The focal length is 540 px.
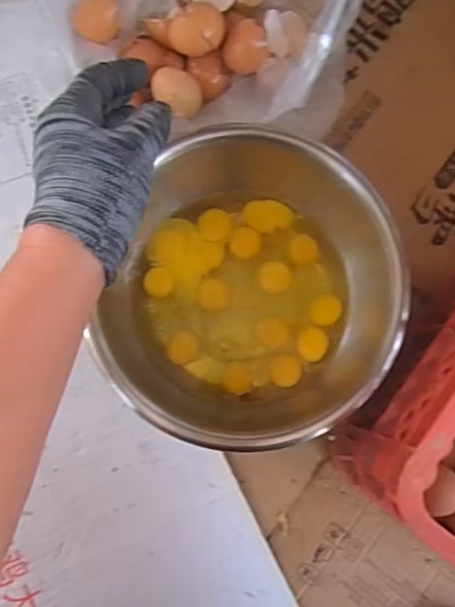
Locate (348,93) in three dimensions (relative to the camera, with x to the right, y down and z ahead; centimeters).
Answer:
(12.1, -21.0, 54.2)

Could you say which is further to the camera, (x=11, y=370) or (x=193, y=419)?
(x=193, y=419)

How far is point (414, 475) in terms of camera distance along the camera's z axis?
0.316m

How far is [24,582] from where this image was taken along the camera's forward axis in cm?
48.3

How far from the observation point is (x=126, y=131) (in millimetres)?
297

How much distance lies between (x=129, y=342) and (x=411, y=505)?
0.266 meters

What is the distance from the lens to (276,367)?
49.4 cm

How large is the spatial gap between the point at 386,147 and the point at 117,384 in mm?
352

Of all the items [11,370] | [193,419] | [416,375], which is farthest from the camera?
[193,419]

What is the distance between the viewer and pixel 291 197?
1.664 ft

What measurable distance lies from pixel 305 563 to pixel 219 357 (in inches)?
8.10

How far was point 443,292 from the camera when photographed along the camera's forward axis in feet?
1.686

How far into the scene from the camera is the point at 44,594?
0.483 metres

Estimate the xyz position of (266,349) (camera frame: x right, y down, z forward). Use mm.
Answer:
(36, 43, 497)

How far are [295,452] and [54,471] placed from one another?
225mm

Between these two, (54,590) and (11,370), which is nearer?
(11,370)

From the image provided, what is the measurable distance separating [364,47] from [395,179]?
0.142 m

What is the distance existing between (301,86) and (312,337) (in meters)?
0.215

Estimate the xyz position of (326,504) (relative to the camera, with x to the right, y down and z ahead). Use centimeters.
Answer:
(9.3, 18.8, 49.8)

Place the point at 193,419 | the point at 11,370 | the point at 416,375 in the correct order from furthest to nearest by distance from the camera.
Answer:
1. the point at 193,419
2. the point at 416,375
3. the point at 11,370

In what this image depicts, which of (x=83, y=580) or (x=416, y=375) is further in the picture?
(x=83, y=580)

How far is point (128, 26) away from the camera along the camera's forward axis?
0.512 meters

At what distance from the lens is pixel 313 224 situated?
0.505 m
